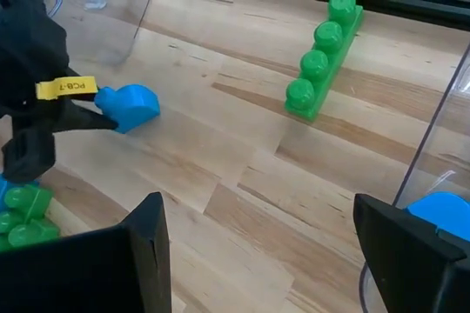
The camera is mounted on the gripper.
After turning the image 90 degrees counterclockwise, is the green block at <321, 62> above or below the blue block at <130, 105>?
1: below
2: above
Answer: 2
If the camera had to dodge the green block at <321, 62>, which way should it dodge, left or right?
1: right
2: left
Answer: 2
